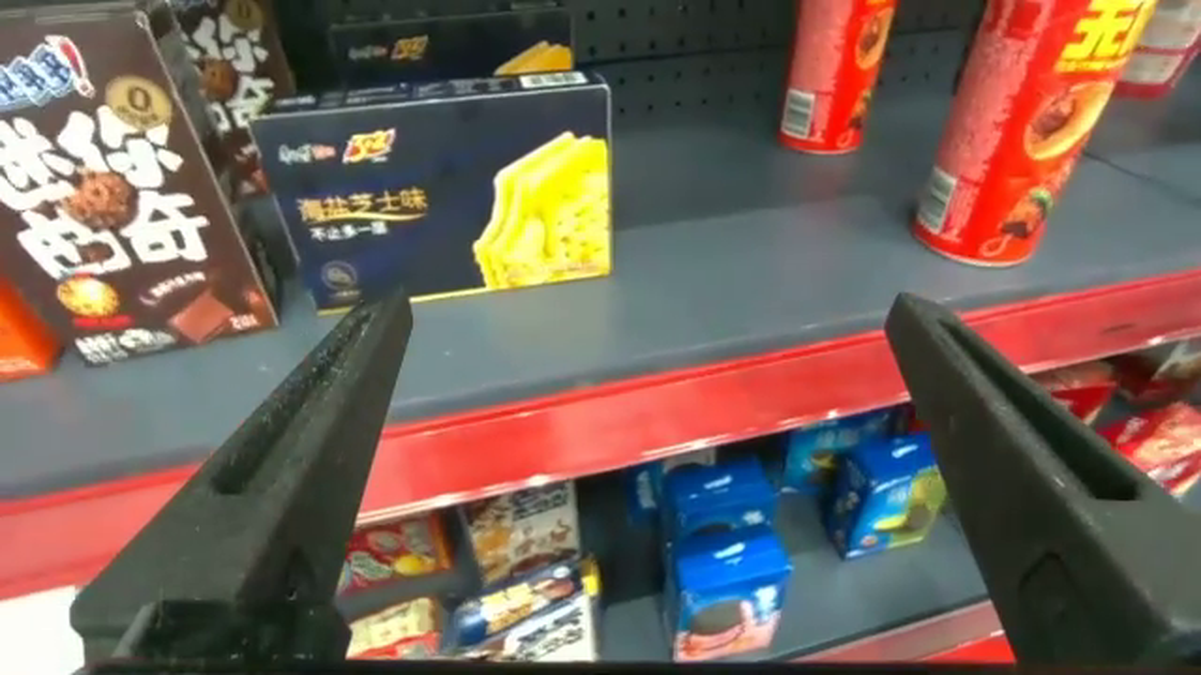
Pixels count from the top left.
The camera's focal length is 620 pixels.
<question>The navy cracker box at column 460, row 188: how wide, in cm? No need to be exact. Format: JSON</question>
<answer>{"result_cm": 11}</answer>
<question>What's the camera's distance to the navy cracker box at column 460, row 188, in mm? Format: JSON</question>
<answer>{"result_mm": 300}</answer>
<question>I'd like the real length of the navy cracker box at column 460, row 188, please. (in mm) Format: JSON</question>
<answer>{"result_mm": 159}</answer>
